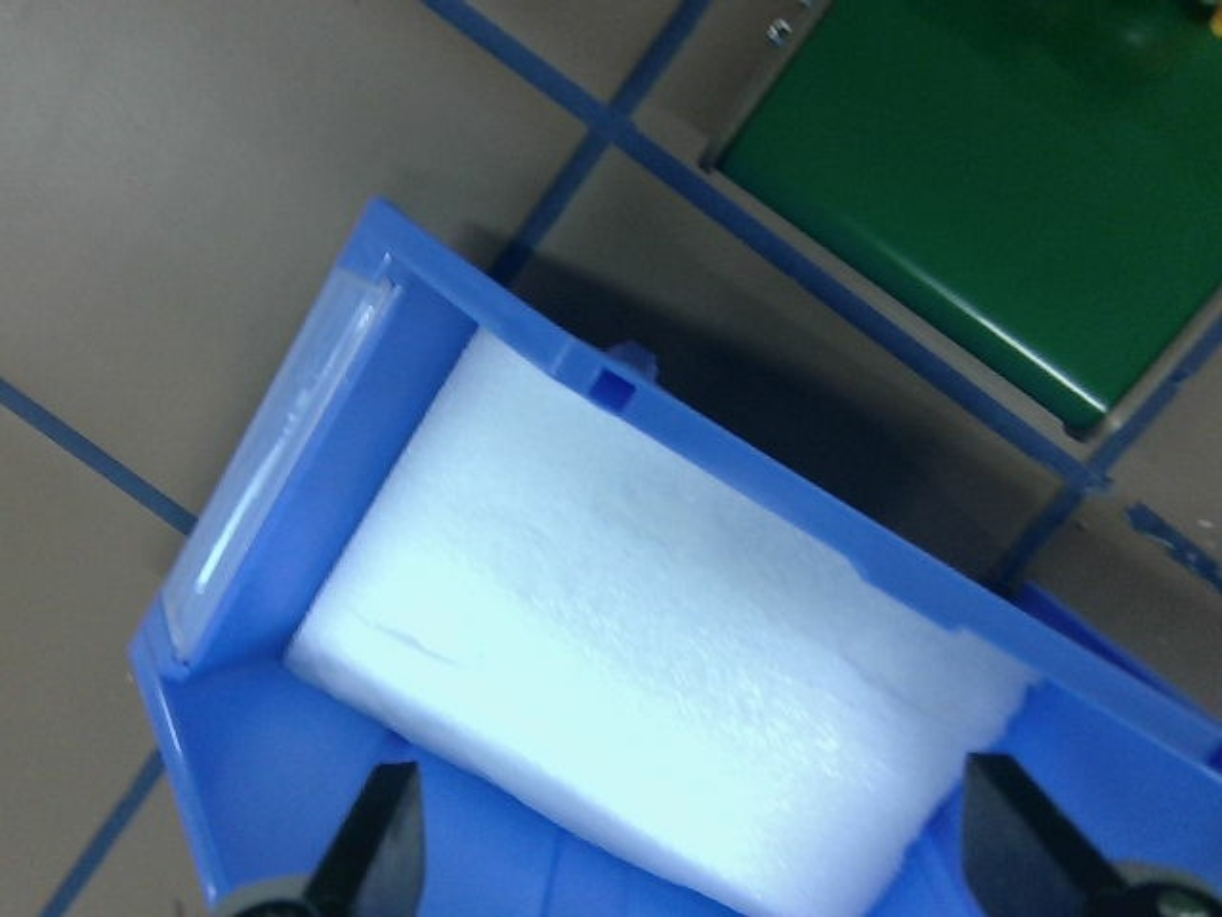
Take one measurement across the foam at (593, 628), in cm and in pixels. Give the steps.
Physical size ~ 25.2 cm
Edge pixels: (378, 495), (919, 830)
Size in the image = sqrt((919 - 378)**2 + (830 - 495)**2) = 636 px
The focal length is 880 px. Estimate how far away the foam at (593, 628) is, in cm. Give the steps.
Distance from the camera = focal length * physical size / size in the image = 880 * 25.2 / 636 = 34.9 cm
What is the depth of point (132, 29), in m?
0.339
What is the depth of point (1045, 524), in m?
0.363
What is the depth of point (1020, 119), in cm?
27.4
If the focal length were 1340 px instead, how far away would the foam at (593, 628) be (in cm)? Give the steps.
Distance from the camera = focal length * physical size / size in the image = 1340 * 25.2 / 636 = 53.1 cm
